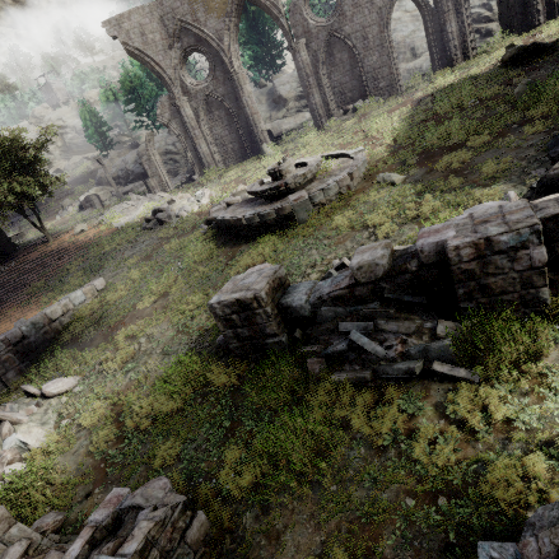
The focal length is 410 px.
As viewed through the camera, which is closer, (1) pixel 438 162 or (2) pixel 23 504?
(2) pixel 23 504

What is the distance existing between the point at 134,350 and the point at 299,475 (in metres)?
7.20

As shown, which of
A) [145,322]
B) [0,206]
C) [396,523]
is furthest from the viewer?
[0,206]

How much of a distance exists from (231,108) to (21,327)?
18.7m

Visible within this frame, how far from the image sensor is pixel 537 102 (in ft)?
41.5

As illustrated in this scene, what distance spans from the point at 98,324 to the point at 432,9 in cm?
2281

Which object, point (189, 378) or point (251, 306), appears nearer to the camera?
point (251, 306)

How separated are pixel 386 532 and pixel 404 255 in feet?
14.8

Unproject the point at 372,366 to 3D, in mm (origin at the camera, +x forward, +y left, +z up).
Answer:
(6801, -1604, -1512)

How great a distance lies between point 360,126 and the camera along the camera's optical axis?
21080mm

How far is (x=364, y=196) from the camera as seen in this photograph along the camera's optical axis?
43.7 feet

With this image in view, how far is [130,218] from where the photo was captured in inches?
1017

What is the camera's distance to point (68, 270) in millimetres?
21605

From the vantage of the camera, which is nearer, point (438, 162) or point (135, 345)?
point (135, 345)

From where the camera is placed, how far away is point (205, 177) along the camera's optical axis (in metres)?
27.1

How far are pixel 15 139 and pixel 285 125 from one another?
21.5 meters

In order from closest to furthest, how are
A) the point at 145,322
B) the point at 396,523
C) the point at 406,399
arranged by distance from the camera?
the point at 396,523 → the point at 406,399 → the point at 145,322

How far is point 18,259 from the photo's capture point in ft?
92.9

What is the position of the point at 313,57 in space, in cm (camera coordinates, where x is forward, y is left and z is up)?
(2476, -204, 1244)

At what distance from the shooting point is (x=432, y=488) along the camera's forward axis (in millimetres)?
4702

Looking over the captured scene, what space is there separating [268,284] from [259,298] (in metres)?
0.39

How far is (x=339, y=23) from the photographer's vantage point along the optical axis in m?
23.8

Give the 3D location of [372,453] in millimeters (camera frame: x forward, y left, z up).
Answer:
(5509, -1329, -2501)
